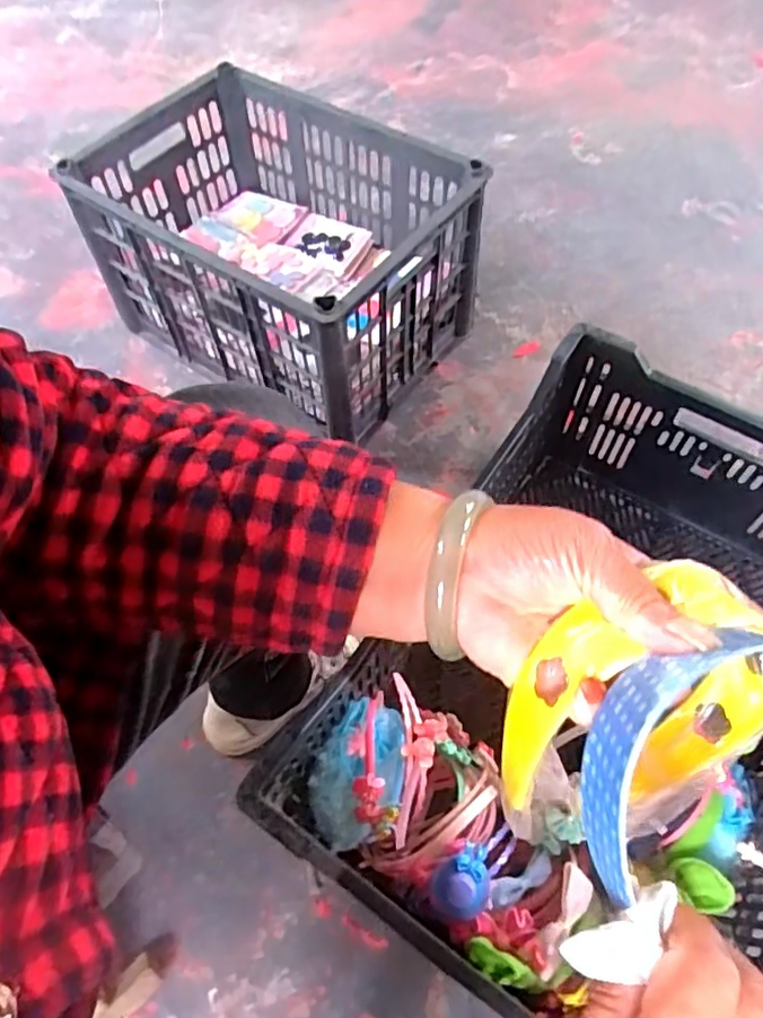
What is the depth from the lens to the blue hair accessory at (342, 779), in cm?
59.5
